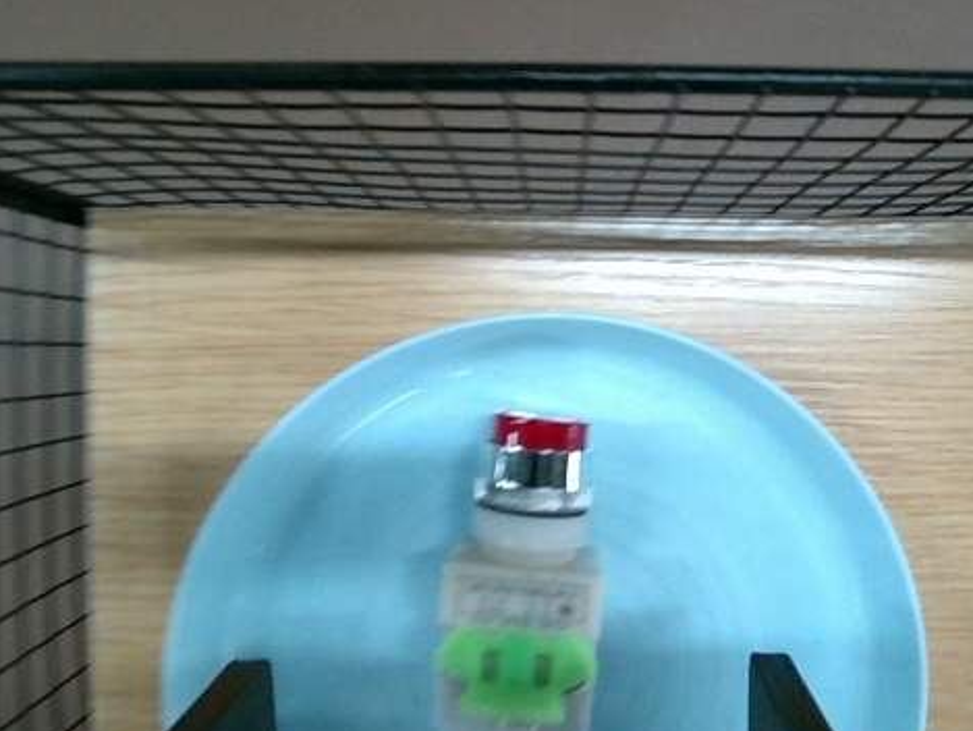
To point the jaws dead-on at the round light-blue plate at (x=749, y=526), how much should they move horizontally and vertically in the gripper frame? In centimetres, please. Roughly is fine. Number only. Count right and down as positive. +6, -2
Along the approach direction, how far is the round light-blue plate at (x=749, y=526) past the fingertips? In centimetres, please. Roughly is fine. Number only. 4
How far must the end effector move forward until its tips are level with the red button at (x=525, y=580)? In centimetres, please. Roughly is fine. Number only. 2
